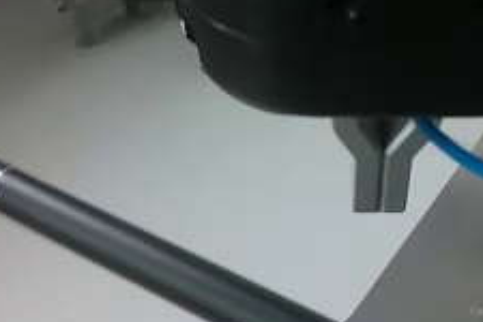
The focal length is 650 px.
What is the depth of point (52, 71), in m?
1.829
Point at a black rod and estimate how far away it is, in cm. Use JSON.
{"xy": [252, 312], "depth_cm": 34.4}
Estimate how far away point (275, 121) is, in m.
1.648
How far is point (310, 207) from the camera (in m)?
1.394
